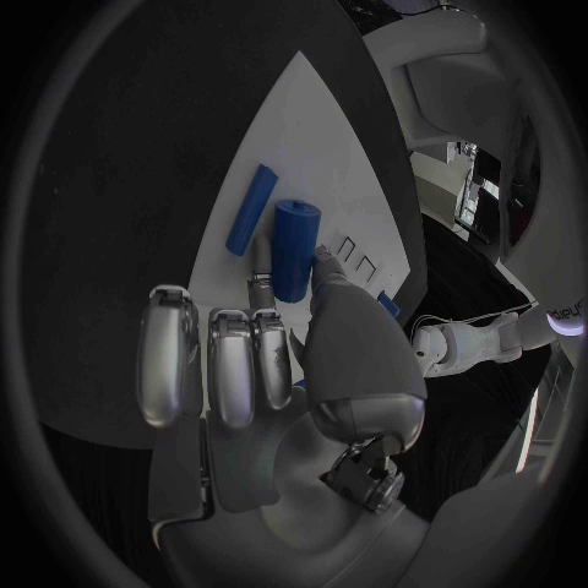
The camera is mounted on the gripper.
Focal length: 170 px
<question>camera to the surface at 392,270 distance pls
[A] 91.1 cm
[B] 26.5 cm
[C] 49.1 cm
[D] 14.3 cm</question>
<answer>[B] 26.5 cm</answer>
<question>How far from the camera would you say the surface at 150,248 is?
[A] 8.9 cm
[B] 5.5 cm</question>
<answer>[A] 8.9 cm</answer>
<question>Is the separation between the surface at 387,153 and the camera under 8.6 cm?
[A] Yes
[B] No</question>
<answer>[B] No</answer>
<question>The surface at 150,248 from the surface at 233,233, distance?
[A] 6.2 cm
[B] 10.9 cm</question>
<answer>[A] 6.2 cm</answer>
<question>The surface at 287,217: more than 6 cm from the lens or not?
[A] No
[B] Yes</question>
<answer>[B] Yes</answer>
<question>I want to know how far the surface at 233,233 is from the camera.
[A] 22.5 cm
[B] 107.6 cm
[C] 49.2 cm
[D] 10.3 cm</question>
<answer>[D] 10.3 cm</answer>
